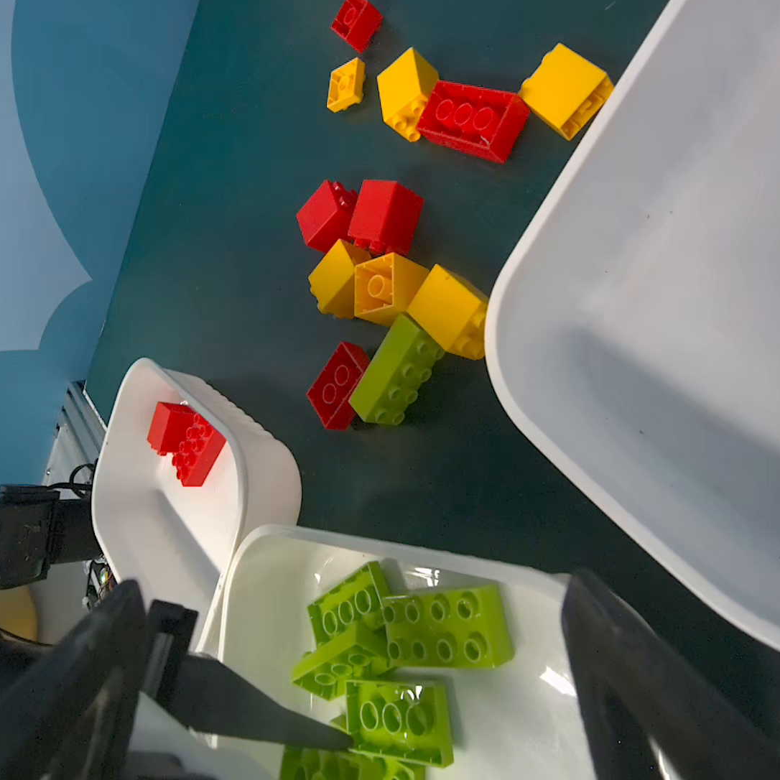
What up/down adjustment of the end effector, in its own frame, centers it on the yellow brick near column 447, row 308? 2.4 centimetres down
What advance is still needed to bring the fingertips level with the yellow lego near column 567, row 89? 22.0 centimetres
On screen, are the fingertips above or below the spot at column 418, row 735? Above
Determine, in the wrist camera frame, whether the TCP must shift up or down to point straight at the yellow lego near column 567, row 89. Up
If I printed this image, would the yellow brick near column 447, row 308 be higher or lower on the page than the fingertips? Higher
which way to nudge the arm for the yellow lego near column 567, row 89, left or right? Right
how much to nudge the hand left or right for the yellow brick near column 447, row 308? 6.0 centimetres to the right
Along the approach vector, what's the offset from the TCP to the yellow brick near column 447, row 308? 17.9 centimetres
